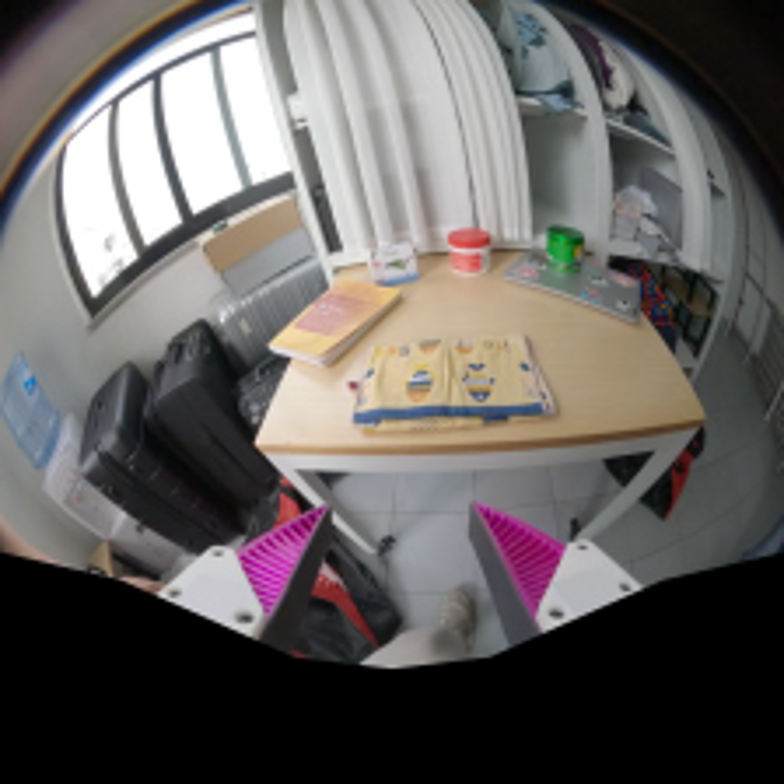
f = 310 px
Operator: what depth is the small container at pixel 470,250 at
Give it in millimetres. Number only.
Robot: 595
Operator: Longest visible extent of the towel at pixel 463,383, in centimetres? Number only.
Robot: 25.8
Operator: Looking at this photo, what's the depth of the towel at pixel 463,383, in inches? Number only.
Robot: 16.1
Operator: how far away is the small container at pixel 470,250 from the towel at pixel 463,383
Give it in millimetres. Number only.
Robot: 352
